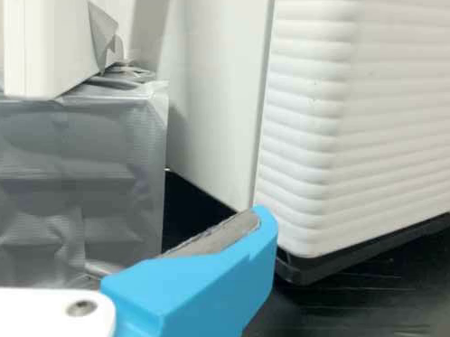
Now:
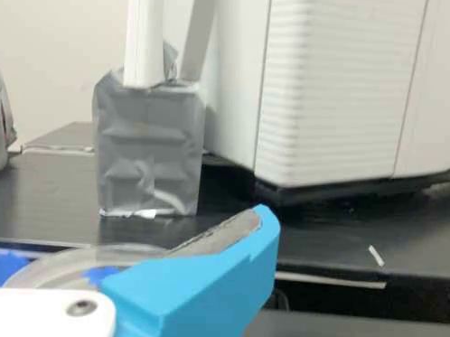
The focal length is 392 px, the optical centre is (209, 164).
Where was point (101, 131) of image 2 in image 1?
out of view
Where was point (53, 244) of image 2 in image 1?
out of view
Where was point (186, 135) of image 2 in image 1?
[135, 174]
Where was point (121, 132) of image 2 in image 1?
[17, 172]
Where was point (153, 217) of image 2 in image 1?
hidden
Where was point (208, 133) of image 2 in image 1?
[173, 145]
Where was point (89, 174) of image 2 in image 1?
hidden
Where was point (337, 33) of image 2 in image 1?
out of view
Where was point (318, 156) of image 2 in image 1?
[358, 206]
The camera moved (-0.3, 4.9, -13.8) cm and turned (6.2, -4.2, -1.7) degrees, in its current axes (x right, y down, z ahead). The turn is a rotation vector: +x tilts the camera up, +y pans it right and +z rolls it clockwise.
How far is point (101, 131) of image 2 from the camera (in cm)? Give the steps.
Same point in image 1: out of view, so can't triangulate
Estimated depth: about 33.2 cm
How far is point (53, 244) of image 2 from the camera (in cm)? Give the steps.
Same point in image 1: out of view, so can't triangulate
Estimated depth: about 29.6 cm
